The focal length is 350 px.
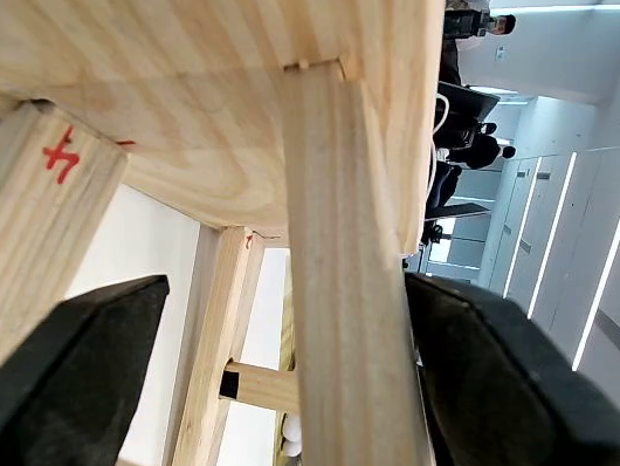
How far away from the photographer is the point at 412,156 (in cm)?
12.6

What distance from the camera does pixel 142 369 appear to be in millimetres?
83

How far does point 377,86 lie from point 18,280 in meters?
0.123

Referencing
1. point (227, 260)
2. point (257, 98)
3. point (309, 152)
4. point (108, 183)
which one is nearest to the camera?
point (309, 152)

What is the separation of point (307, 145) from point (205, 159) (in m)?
0.072

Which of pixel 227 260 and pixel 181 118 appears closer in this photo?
pixel 181 118

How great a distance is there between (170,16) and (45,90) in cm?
5.3

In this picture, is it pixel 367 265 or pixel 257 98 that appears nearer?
pixel 367 265

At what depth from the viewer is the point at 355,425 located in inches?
2.59

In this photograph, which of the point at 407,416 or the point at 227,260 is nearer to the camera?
the point at 407,416

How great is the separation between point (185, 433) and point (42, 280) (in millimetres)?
172

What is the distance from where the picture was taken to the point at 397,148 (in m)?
0.123

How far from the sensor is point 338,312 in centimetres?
7.4

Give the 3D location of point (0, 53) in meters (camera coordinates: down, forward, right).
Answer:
(-0.046, 0.089, -0.080)

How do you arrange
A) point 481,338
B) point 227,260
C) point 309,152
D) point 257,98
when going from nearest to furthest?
1. point 481,338
2. point 309,152
3. point 257,98
4. point 227,260

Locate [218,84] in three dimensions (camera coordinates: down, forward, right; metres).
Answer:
(-0.041, 0.102, -0.026)

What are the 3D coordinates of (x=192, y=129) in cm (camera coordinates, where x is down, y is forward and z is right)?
(-3.6, 12.4, -4.1)

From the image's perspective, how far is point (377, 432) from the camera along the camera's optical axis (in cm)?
6.5

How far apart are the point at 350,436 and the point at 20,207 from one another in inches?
4.61

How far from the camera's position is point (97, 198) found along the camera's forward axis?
0.127 metres

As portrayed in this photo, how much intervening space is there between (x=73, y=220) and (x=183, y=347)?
0.145m

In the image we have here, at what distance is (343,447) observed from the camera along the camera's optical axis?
6.5cm

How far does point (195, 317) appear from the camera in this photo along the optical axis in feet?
0.812
